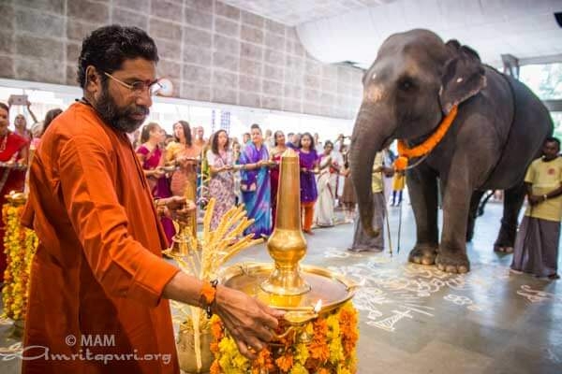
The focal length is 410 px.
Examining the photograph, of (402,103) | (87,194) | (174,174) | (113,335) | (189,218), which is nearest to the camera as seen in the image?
(87,194)

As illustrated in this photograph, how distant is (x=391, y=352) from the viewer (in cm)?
277

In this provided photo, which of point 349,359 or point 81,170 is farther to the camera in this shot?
point 349,359

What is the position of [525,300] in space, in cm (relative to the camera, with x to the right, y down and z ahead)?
(230, 107, 390)

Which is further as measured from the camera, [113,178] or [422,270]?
[422,270]

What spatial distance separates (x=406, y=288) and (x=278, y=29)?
10.8 m

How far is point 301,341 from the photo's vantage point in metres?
1.20

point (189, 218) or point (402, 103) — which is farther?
point (402, 103)

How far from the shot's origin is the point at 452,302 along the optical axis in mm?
3752

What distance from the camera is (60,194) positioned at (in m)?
1.20

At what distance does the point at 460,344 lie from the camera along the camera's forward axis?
9.61 ft

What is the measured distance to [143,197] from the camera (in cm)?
141

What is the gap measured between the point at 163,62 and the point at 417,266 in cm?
804

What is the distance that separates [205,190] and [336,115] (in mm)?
10512

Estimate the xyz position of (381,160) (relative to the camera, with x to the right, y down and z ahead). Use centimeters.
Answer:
(149, -40, 613)

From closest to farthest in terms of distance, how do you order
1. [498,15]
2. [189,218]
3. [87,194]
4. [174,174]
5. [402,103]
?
[87,194]
[189,218]
[402,103]
[174,174]
[498,15]

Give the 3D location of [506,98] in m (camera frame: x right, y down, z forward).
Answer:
(2.72, -1.07, 4.99)

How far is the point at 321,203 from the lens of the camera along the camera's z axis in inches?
309

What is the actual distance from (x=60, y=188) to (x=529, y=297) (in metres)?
4.26

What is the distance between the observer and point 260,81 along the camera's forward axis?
41.2ft

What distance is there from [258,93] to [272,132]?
1.24 m

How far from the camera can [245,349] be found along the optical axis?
98cm

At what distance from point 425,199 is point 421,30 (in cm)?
200
